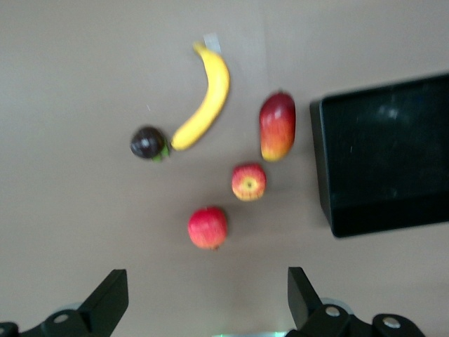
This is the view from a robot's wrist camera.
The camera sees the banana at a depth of 48 centimetres.
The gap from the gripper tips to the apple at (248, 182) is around 32 centimetres.
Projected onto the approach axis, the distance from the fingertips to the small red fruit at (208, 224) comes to 33 centimetres.
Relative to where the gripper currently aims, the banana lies 5 centimetres left and 10 centimetres up.
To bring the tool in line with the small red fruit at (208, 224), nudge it left.
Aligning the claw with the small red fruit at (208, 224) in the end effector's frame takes 2 centimetres left and 6 centimetres down.
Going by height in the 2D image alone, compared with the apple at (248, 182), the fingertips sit lower.
